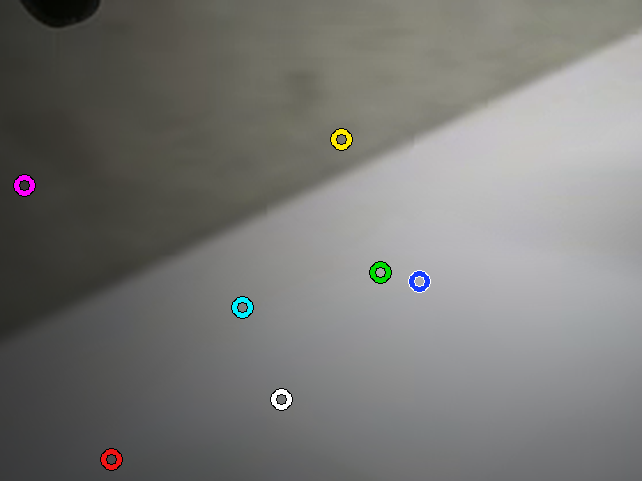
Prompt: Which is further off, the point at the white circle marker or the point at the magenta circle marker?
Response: The point at the magenta circle marker

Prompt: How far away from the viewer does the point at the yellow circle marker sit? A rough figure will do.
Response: Approximately 68 cm

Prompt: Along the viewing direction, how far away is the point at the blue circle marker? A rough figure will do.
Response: Approximately 43 cm

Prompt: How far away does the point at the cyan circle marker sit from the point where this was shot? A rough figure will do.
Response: Approximately 47 cm

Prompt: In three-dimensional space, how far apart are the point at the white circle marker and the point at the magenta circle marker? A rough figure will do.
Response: Approximately 25 cm

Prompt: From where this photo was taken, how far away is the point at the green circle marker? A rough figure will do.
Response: Approximately 46 cm

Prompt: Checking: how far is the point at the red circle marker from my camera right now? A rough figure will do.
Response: Approximately 36 cm

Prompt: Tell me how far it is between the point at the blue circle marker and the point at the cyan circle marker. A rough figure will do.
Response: Approximately 10 cm

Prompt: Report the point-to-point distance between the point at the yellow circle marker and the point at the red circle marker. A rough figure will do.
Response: Approximately 37 cm

